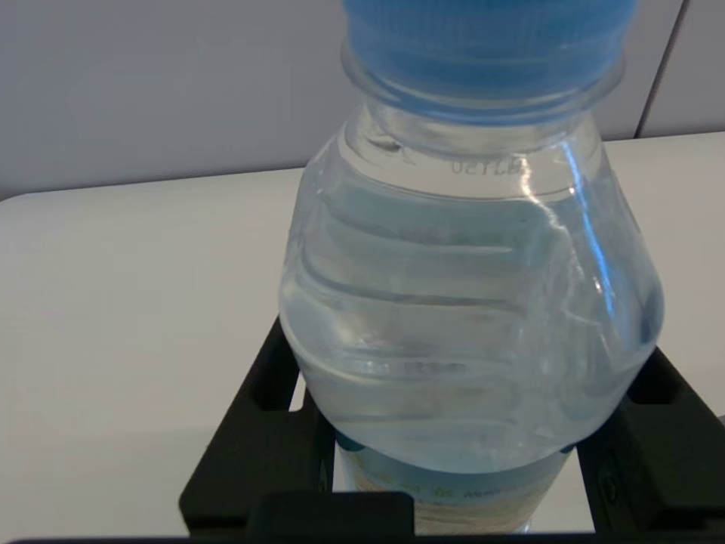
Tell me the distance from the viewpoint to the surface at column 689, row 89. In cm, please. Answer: Approx. 26.9 centimeters.
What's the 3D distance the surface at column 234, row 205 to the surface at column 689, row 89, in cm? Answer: Approx. 27.7 centimeters.
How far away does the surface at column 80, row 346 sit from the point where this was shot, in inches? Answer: Approx. 9.5 inches.
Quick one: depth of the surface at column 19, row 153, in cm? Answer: Approx. 30.0 centimeters.
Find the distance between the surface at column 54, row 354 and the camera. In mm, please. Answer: Approx. 240 millimeters.
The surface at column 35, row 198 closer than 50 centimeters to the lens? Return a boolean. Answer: True
